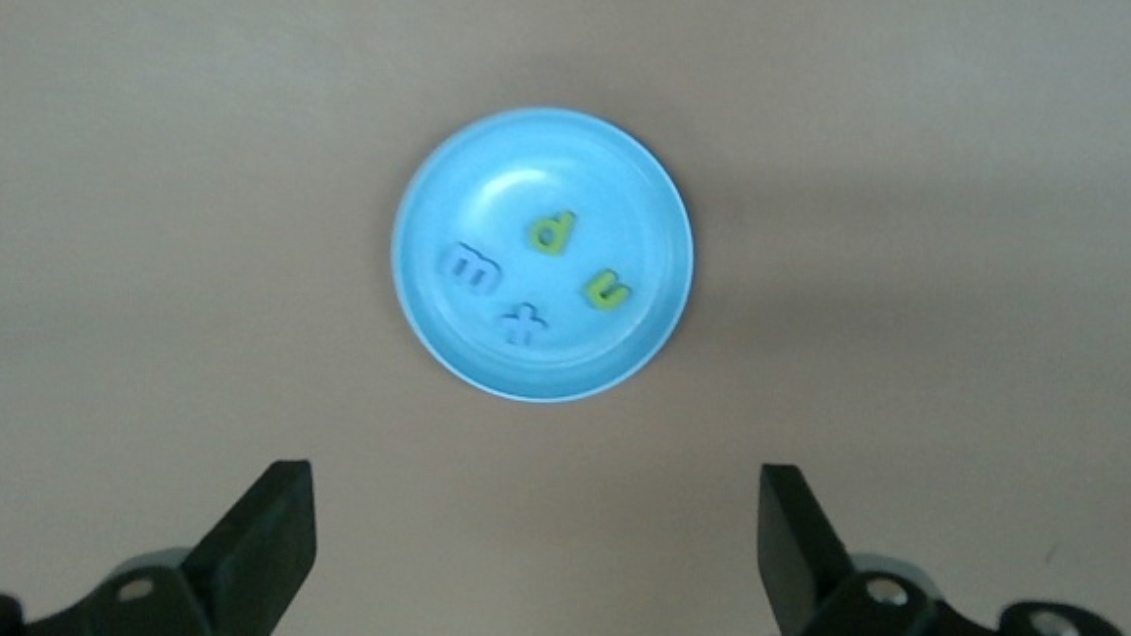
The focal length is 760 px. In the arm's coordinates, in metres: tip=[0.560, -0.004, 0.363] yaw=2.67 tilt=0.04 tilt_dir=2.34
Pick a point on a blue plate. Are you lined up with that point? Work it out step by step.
Blue plate: pixel (544, 250)
Spot straight below the gripper: (550, 257)
Offset right in the image ≈ -0.004 m
Offset up in the image ≈ 0.006 m
Image right, in the arm's axes = (cos(yaw), sin(yaw)) = (cos(2.67), sin(2.67)) = (-0.891, 0.454)
Image up, in the arm's axes = (-sin(yaw), cos(yaw)) = (-0.454, -0.891)
Move = offset right × image right + offset up × image up = -0.004 × (-0.891, 0.454) + 0.006 × (-0.454, -0.891) = (0.001, -0.007) m
Goal = tip + move = (0.560, -0.004) + (0.001, -0.007) = (0.561, -0.011) m
Length of the move = √(0.001² + (-0.007)²) = 0.007 m
Lined up (within 0.02 m)? 0.007 < 0.02, so yes
